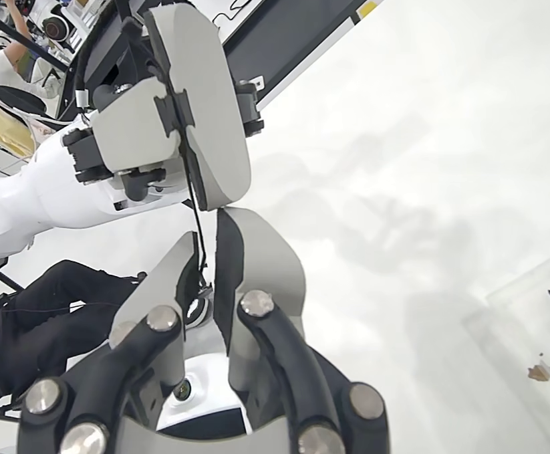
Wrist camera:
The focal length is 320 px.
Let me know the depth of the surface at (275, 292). ~0.090 m
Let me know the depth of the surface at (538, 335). ~0.242 m
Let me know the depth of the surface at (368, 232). ~0.331 m
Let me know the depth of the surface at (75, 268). ~0.986 m
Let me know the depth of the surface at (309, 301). ~0.340 m
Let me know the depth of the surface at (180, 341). ~0.078 m
